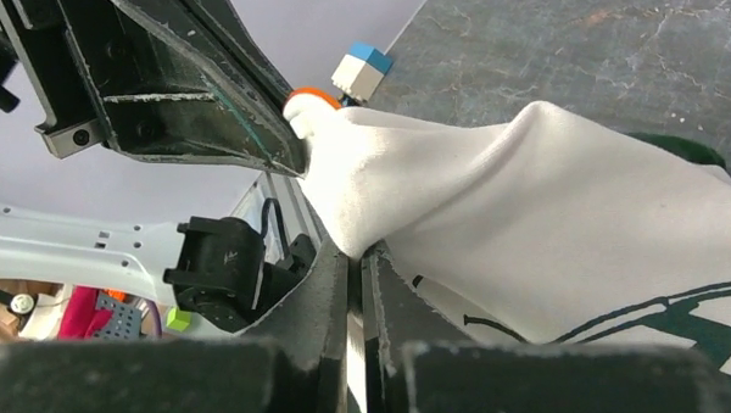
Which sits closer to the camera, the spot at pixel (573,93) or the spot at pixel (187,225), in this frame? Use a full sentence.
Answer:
Measured from the camera, the closer of the spot at pixel (573,93) and the spot at pixel (187,225) is the spot at pixel (573,93).
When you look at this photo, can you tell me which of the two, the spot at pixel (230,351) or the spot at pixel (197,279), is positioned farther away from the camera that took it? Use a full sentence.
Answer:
Of the spot at pixel (230,351) and the spot at pixel (197,279), the one farther from the camera is the spot at pixel (197,279).
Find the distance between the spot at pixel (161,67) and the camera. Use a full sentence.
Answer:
The camera sees the spot at pixel (161,67) at a depth of 179 mm.
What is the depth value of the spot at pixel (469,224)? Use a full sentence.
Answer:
The photo places the spot at pixel (469,224) at a depth of 143 mm.
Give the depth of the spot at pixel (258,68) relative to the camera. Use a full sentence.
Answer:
The distance between the lens and the spot at pixel (258,68) is 163 mm.
